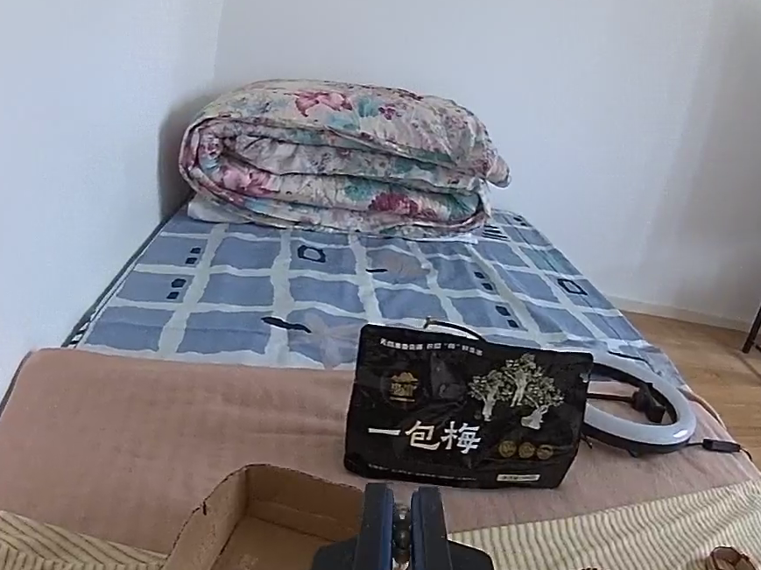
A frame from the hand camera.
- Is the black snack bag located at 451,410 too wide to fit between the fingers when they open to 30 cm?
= No
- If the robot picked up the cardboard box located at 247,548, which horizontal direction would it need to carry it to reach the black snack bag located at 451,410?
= right
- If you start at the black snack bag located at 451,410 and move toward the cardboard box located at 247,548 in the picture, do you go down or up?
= down
